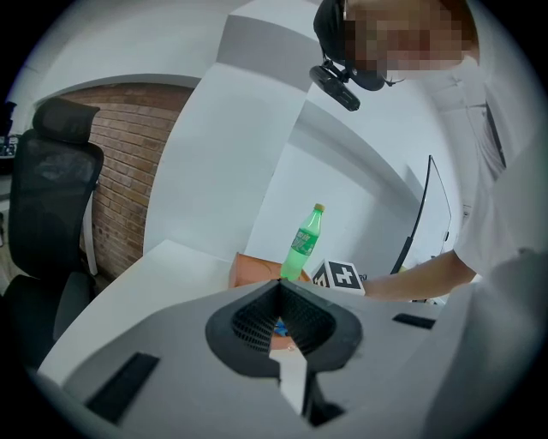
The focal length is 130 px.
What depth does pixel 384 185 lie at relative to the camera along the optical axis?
769 mm

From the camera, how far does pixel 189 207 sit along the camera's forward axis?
0.399 m

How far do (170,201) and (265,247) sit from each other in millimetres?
493

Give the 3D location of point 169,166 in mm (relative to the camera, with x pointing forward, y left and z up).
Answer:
(359, 369, 180)

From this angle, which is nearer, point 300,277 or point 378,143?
point 300,277

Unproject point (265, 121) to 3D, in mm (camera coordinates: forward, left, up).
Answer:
(387, 34, 337)

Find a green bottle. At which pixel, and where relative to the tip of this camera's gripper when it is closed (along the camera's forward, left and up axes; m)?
(301,244), offset (0.233, -0.063, -0.019)

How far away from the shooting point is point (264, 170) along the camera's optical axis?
421mm

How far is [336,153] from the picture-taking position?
2.133 ft

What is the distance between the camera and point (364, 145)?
53.7 centimetres

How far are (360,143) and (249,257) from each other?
743 mm

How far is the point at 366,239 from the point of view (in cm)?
83.7

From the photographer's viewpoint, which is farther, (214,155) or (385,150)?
(385,150)

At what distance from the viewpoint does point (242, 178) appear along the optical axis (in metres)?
0.414

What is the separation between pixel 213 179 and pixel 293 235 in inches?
19.24

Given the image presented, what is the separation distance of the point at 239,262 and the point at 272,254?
0.388 m

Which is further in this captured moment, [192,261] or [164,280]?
[192,261]

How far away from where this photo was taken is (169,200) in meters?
0.380
